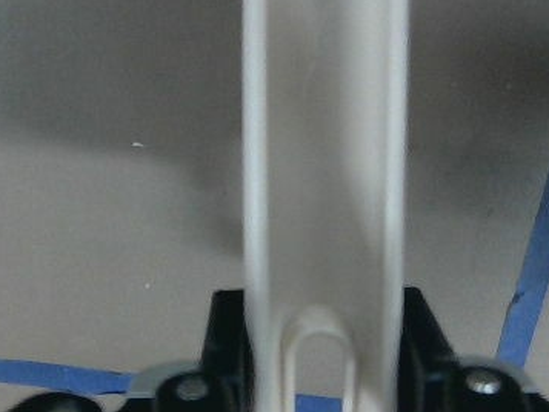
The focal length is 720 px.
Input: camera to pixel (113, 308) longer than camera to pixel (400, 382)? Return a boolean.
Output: True
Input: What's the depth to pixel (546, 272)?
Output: Around 23 cm
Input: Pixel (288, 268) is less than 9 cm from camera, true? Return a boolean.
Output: False
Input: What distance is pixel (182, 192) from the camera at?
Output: Around 22 cm
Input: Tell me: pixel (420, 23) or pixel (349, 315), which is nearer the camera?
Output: Pixel (349, 315)
